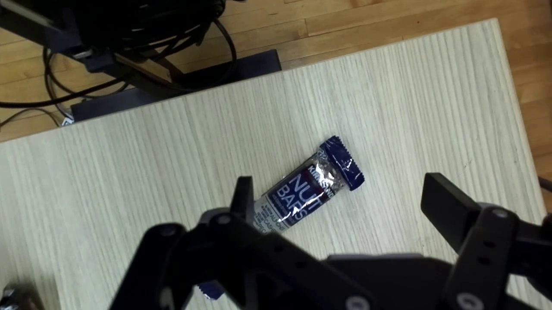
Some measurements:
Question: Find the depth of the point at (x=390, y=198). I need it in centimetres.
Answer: ~28.3 centimeters

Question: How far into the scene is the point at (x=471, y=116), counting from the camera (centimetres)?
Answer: ~28.6 centimeters

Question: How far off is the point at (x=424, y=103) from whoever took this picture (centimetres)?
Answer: ~28.4 centimeters

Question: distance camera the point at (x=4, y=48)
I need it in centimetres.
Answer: ~103.1 centimeters

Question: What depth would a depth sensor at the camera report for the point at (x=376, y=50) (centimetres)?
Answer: ~28.2 centimeters

